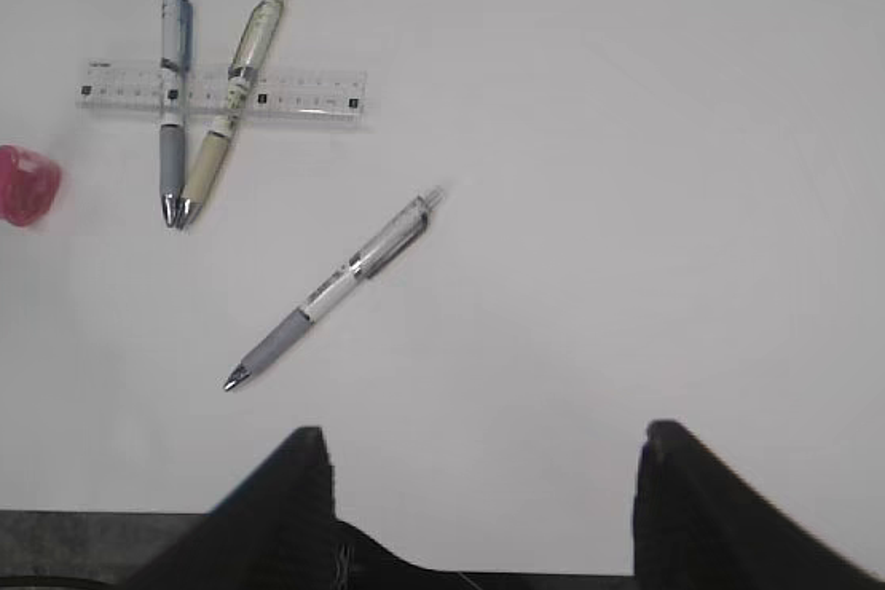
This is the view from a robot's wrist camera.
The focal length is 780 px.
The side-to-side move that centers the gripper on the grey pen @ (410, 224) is 3 centimetres left.
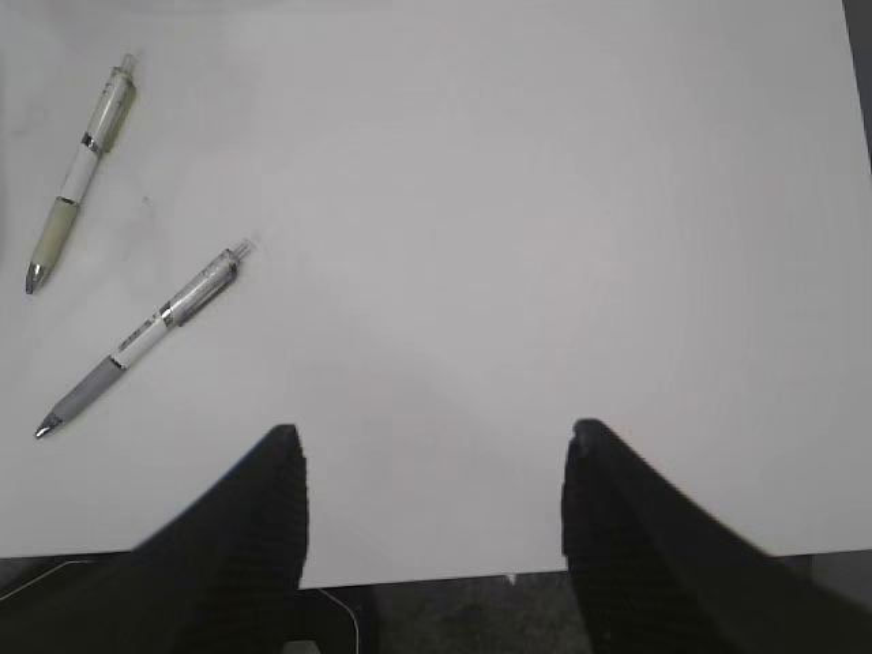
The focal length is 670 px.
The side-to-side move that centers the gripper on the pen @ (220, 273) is 11 centimetres left.
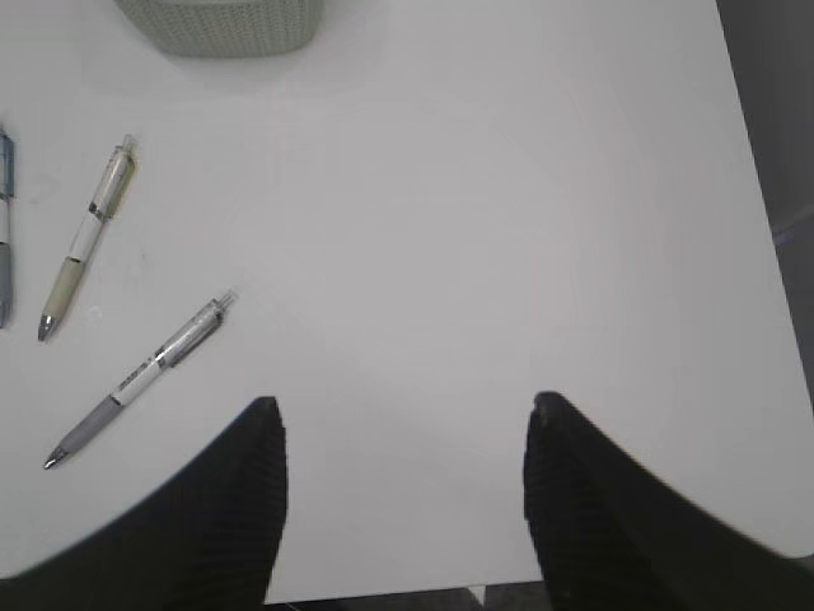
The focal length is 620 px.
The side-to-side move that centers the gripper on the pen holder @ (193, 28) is 13 centimetres left.
